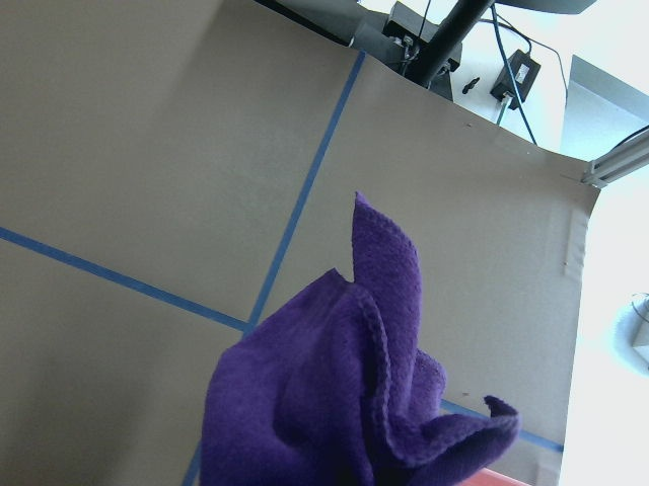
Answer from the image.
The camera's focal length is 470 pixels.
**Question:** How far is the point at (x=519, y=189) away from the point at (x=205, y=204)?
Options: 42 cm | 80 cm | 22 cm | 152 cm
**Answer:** 42 cm

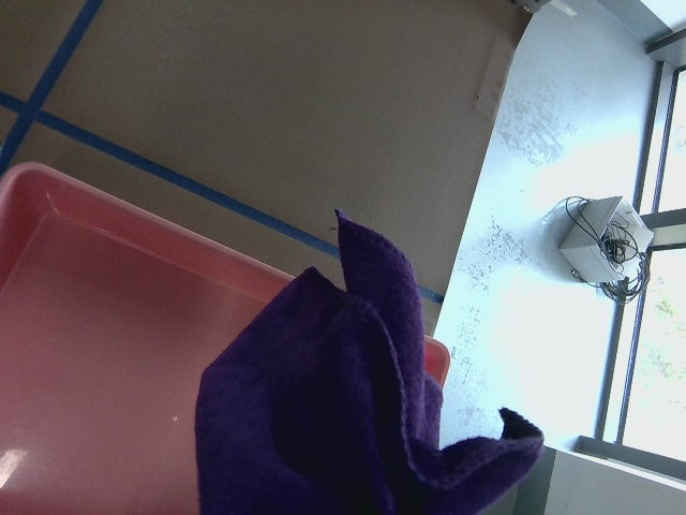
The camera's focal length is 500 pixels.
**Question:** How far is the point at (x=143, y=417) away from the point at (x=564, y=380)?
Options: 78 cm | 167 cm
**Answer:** 167 cm

